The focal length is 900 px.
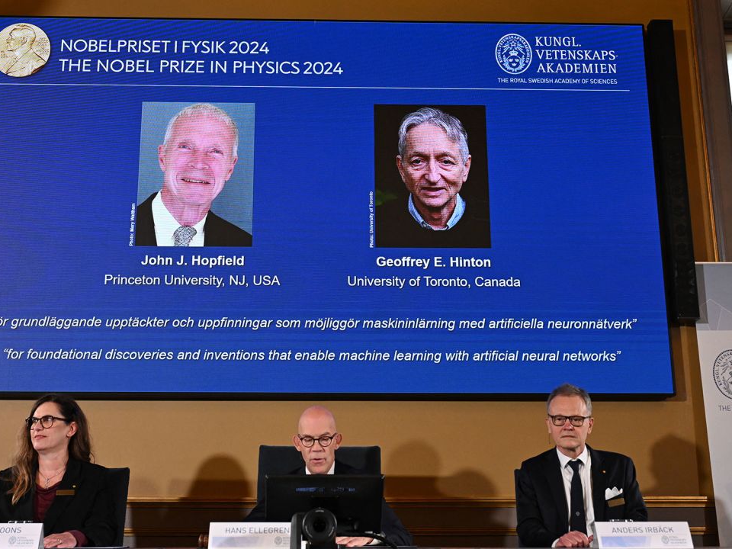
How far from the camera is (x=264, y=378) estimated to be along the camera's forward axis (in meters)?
4.52

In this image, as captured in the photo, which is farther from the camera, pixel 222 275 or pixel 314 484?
pixel 222 275

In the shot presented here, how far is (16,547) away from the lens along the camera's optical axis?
2764mm

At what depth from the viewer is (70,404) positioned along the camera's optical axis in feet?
12.2

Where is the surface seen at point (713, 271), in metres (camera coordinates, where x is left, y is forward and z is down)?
(-1.83, 4.85, -0.01)

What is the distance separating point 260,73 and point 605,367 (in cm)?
240

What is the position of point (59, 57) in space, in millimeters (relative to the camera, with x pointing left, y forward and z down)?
(1681, 4866, -1189)

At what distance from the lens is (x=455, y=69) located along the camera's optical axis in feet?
16.4

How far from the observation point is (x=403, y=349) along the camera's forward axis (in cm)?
458

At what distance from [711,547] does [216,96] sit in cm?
327

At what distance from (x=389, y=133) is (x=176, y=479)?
2124mm

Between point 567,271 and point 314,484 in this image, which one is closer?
point 314,484

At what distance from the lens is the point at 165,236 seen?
15.2ft

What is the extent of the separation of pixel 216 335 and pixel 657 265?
2.32 m

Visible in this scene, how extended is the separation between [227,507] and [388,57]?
2.54 meters

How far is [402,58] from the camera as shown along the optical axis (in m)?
4.98

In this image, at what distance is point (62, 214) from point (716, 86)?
3709mm

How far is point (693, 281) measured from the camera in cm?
476

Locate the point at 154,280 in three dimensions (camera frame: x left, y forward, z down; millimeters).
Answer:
(1086, 4580, 33)

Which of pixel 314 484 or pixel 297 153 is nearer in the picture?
pixel 314 484

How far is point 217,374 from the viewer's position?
4.51m
